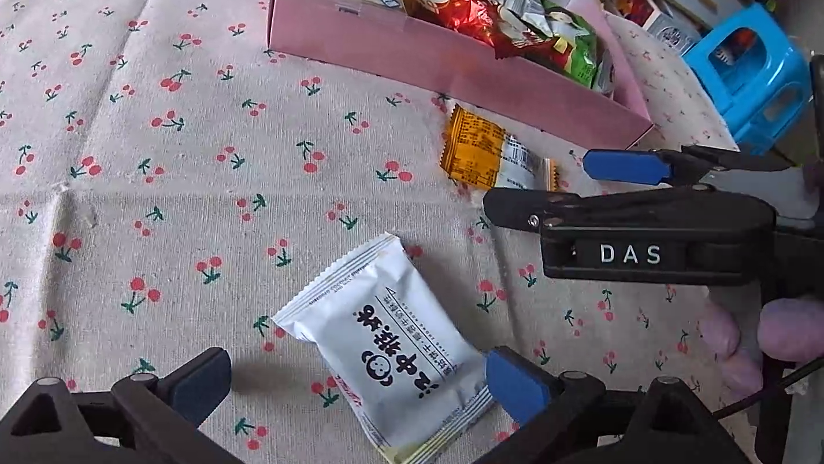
Can you confirm whether the white packet near column 414, row 384 is narrower than 3.2 centimetres? (Y/N)
Answer:
N
To put the pink box near column 334, row 29 where the cherry-print cloth near column 122, row 180 is, should it go right or left in the photo?
Answer:
left
Horizontally in the image, is the pink box near column 334, row 29 on the left or the right of the yellow packet near column 482, row 154?
Answer:
left
To head to the yellow packet near column 482, row 154, should the white packet near column 414, row 384 move down or up in the image?
Answer:
up
Which horizontal direction does the cherry-print cloth near column 122, row 180 take toward the white packet near column 414, row 384 in this image, right or left?
Answer:
right
Assuming the cherry-print cloth near column 122, row 180 stays put, should the pink box near column 334, row 29 be carried down or up in the picture to reach it?
Answer:
down
